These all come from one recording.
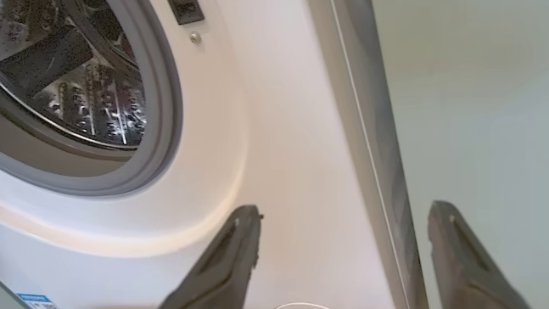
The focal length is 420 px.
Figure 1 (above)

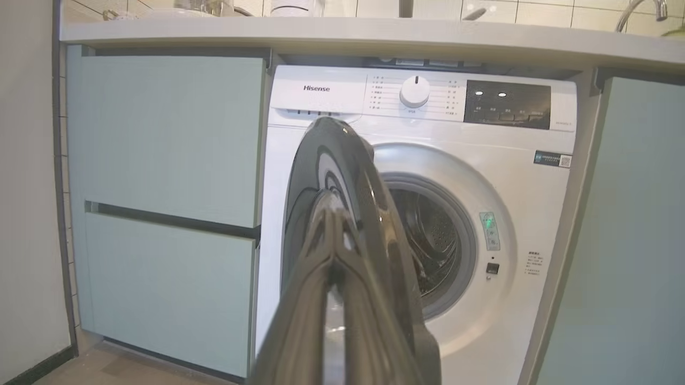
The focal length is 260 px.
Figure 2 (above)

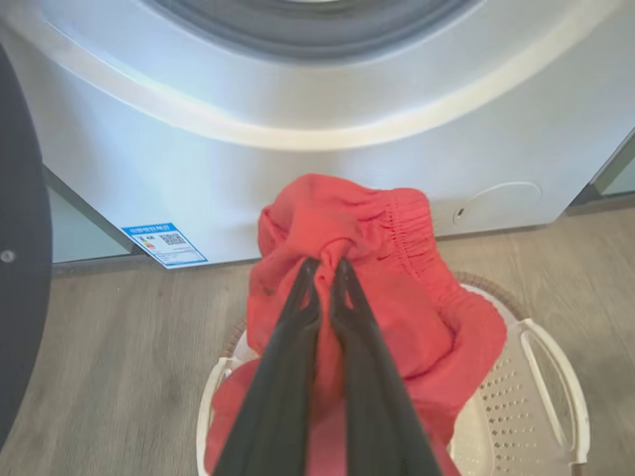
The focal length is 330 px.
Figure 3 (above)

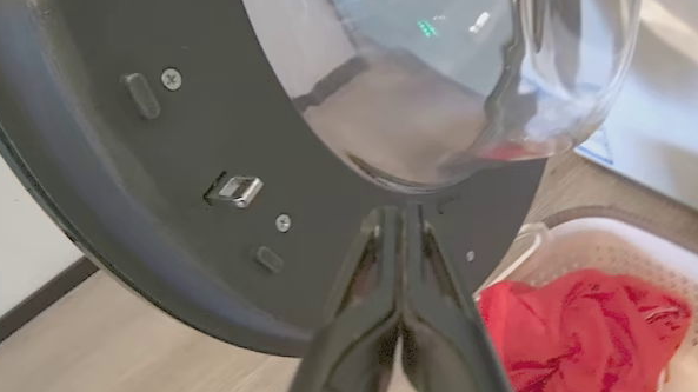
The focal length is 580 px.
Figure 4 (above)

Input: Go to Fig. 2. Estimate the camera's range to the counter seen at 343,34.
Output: Maybe 19.3 inches.
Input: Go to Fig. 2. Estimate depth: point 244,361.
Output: It's 26.5 inches away.
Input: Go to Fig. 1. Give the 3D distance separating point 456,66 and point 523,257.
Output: The distance is about 8.3 inches.
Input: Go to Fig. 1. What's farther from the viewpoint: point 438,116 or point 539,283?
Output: It's point 539,283.
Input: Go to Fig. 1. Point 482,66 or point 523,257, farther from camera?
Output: Farther: point 523,257
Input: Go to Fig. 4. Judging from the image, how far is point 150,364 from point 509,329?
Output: I'd say 23.4 inches.
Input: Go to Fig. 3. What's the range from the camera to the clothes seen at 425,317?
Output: Its depth is about 4.1 inches.
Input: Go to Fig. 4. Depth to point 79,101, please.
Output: Maybe 6.6 inches.
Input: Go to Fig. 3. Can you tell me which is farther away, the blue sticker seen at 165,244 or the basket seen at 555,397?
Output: The blue sticker lies farther out.
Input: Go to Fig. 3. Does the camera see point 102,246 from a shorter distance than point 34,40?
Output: no
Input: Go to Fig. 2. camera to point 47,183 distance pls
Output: About 26.8 inches.
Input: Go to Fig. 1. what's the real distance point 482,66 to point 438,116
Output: ~1.9 inches
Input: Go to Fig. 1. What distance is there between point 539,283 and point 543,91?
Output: Just about 8.6 inches.
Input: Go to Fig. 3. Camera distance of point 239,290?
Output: About 20.7 inches from the camera.
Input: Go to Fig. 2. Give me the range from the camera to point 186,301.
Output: Depth: 26.8 inches.
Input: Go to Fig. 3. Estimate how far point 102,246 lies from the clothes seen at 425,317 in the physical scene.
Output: Estimated: 19.6 inches.
